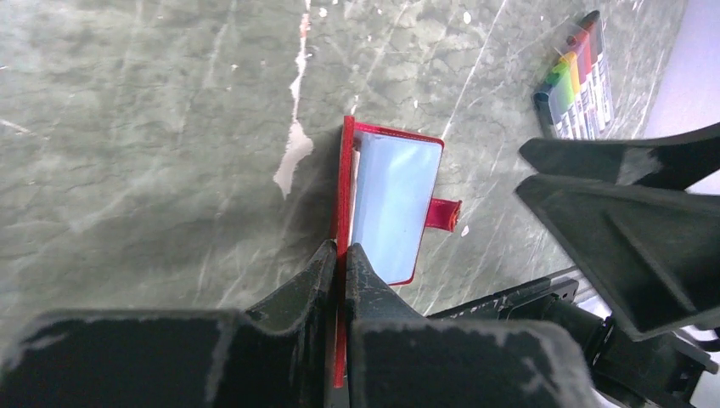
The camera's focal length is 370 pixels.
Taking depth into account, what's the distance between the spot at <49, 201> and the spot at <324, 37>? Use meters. That's roughly 0.133 m.
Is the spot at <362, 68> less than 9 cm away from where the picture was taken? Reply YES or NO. NO
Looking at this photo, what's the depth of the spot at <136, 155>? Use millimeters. The camera is 142 mm from the spot at <136, 155>.
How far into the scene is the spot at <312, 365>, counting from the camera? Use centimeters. The depth is 6.4 cm.
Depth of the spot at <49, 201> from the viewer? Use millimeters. Looks like 129 mm.
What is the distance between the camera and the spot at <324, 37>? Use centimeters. About 17.8 cm from the camera.
